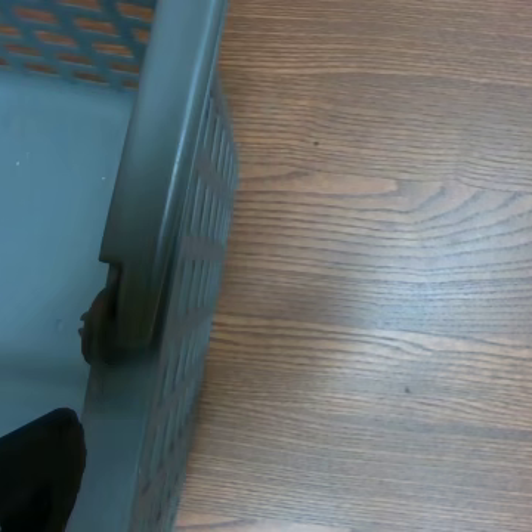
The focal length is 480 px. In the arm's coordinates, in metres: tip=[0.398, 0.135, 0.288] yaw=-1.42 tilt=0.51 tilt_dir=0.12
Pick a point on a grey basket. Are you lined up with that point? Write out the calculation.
Grey basket: at (164, 222)
Spot straight below the gripper: (322, 327)
Offset right in the picture ≈ -0.051 m
Offset up in the picture ≈ 0.050 m
Picture right, in the arm's axes = (cos(yaw), sin(yaw)) = (cos(-1.42), sin(-1.42)) = (0.150, -0.989)
Picture up, in the arm's axes = (-sin(yaw), cos(yaw)) = (0.989, 0.150)
Move = offset right × picture right + offset up × picture up = -0.051 × (0.150, -0.989) + 0.050 × (0.989, 0.150) = (0.042, 0.058) m
New position = tip + move = (0.398, 0.135) + (0.042, 0.058) = (0.440, 0.193) m
Distance to move = √(0.042² + 0.058²) = 0.072 m
Lined up (within 0.02 m)? 0.072 ≥ 0.02, so no
